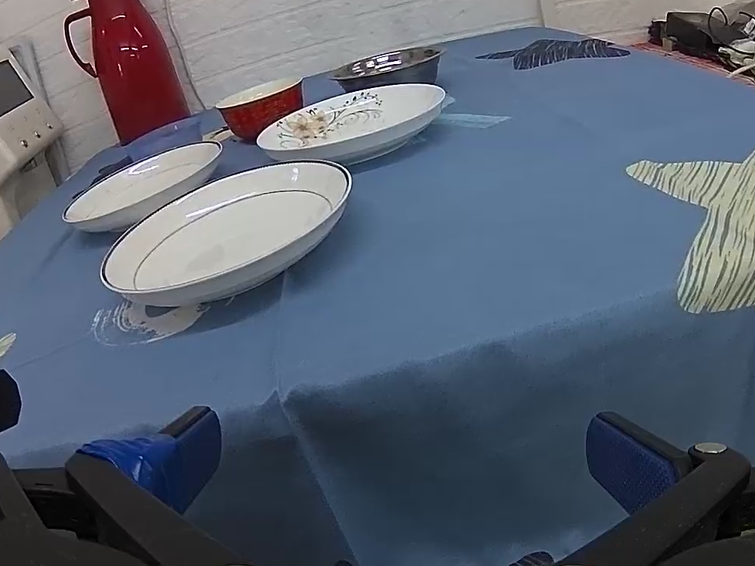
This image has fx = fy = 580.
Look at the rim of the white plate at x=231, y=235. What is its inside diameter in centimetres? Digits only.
17
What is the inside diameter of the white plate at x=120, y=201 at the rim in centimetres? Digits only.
16
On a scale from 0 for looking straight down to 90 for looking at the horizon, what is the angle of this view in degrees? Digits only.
60
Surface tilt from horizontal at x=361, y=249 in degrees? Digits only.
0
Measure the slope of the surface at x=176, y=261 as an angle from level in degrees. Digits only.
9
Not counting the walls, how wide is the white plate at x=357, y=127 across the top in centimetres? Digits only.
17
